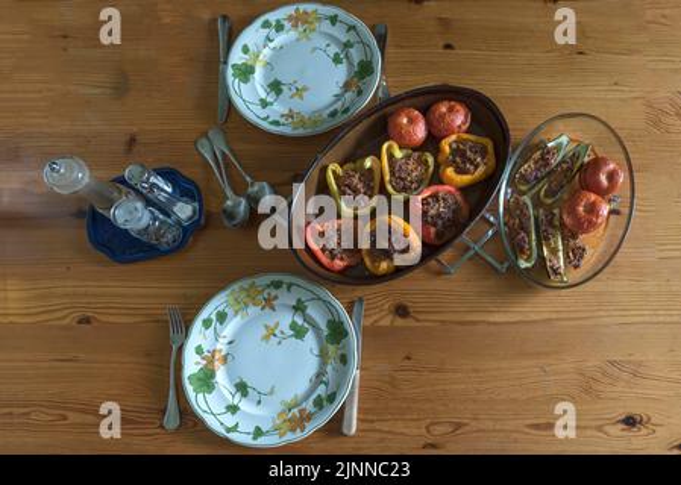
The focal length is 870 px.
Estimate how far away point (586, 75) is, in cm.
140.5
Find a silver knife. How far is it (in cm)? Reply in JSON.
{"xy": [355, 381], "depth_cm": 129.5}
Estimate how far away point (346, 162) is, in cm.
131.1
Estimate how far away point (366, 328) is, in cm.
132.1
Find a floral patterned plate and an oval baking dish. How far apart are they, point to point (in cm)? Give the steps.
Floral patterned plate: pixel (269, 359), depth ≈ 130.2 cm
Oval baking dish: pixel (372, 143), depth ≈ 131.7 cm
Difference in the image plane ≈ 36.1 cm
Depth difference = 131.7 - 130.2 = 1.5 cm
Total distance = √(difference in the image plane² + depth difference²) = √(36.1² + 1.5²) = 36.1 cm
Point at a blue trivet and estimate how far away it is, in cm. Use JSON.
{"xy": [132, 244], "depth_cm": 134.3}
